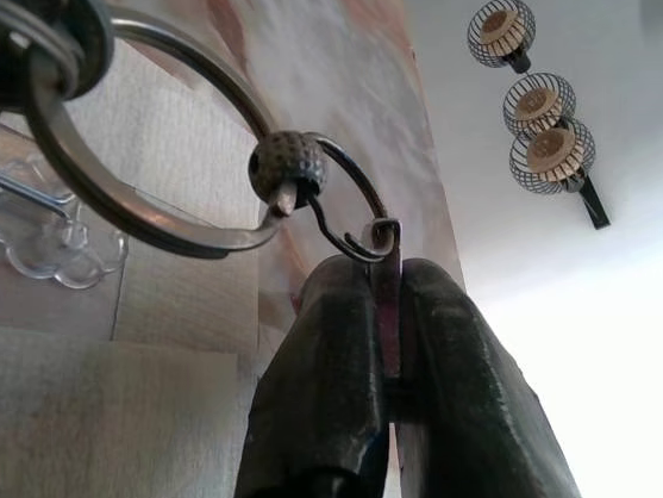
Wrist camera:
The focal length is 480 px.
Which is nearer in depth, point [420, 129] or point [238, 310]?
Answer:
point [238, 310]
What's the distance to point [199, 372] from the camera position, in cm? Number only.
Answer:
10.5
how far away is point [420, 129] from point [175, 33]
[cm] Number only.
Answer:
27.0
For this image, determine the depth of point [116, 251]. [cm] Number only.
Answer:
9.8
